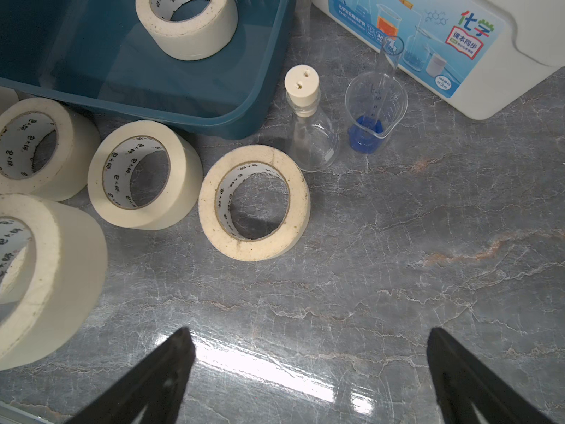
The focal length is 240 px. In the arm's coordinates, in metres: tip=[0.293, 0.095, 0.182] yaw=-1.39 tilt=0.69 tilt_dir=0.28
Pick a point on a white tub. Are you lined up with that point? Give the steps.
White tub: pixel (551, 36)
Going straight down, the gripper lands at: (321, 292)
Offset right in the picture: about 0.163 m
Offset up in the picture: about 0.175 m
Picture right, in the arm's axes = (cos(yaw), sin(yaw)) = (cos(-1.39), sin(-1.39)) = (0.180, -0.984)
Picture up, in the arm's axes = (-sin(yaw), cos(yaw)) = (0.984, 0.180)
Move = offset right * picture right + offset up * picture up = 0.163 * (0.180, -0.984) + 0.175 * (0.984, 0.180) = (0.202, -0.129) m
Goal = tip + move = (0.293, 0.095) + (0.202, -0.129) = (0.495, -0.034) m
Distance to move = sqrt(0.202^2 + (-0.129)^2) = 0.240 m
Lined up (within 0.02 m)? 0.240 >= 0.02, so no
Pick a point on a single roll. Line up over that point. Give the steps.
Single roll: pixel (190, 40)
Going straight down, the gripper lands at: (321, 292)
Offset right in the picture: about -0.160 m
Offset up in the picture: about 0.276 m
Picture right, in the arm's axes = (cos(yaw), sin(yaw)) = (cos(-1.39), sin(-1.39)) = (0.180, -0.984)
Picture up, in the arm's axes = (-sin(yaw), cos(yaw)) = (0.984, 0.180)
Move = offset right * picture right + offset up * picture up = -0.160 * (0.180, -0.984) + 0.276 * (0.984, 0.180) = (0.243, 0.207) m
Goal = tip + move = (0.293, 0.095) + (0.243, 0.207) = (0.536, 0.302) m
Distance to move = sqrt(0.243^2 + 0.207^2) = 0.319 m
Lined up before the move (within 0.02 m)? 0.319 >= 0.02, so no
